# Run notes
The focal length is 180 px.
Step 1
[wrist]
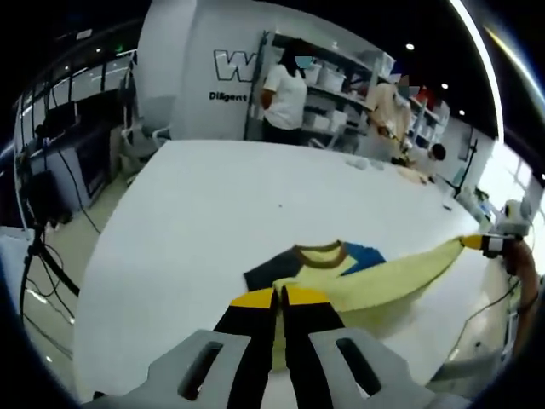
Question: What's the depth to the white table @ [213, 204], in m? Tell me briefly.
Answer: I'd say 0.461 m.

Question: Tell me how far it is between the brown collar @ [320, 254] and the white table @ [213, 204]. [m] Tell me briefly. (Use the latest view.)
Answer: Straight line: 0.297 m.

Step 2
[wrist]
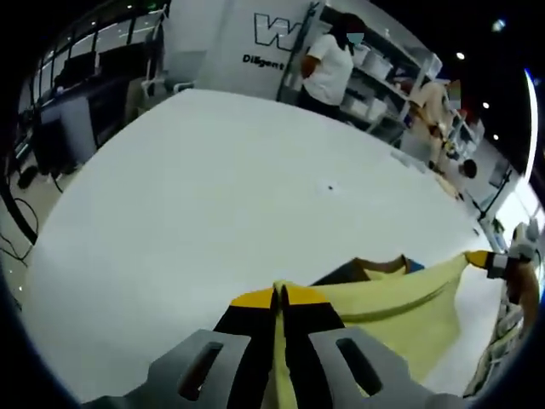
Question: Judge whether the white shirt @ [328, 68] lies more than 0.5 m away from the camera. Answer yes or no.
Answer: Yes

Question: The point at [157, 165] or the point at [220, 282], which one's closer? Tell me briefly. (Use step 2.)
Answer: The point at [220, 282] is closer to the camera.

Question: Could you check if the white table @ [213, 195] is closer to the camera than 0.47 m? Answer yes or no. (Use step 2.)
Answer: Yes

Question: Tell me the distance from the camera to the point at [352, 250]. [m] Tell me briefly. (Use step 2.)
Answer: The point at [352, 250] sits about 0.234 m away.

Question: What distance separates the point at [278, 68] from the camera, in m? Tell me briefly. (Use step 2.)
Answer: 1.839 m or so.

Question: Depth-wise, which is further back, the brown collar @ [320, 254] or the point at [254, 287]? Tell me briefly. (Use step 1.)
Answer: The brown collar @ [320, 254] is further away.

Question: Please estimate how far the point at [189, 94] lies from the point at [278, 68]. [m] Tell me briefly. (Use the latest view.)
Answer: It comes to 1.848 m.

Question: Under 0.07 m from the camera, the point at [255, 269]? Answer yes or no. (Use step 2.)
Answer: No

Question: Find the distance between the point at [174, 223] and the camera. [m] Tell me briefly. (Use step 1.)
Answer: Looks like 0.375 m.

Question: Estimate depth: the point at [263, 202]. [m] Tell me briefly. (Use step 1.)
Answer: That's 0.511 m.

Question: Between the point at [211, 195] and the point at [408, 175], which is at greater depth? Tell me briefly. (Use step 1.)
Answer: The point at [408, 175] is further.

